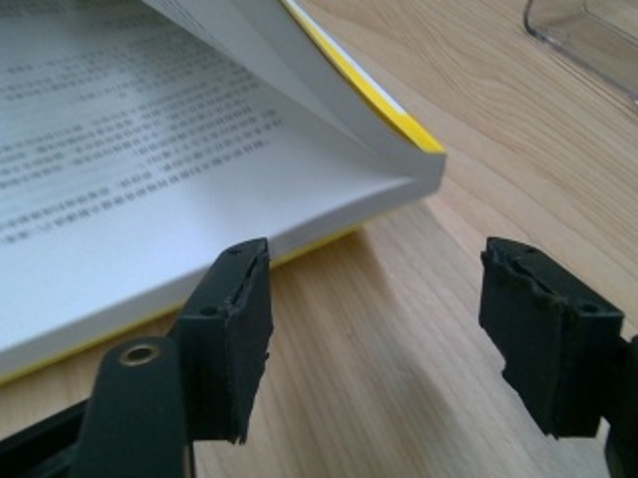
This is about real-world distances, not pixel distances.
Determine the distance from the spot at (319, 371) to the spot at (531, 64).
18.6 cm
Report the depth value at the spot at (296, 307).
13.3 cm
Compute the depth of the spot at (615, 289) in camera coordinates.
13.8 cm
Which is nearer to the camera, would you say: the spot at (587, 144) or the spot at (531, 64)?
the spot at (587, 144)
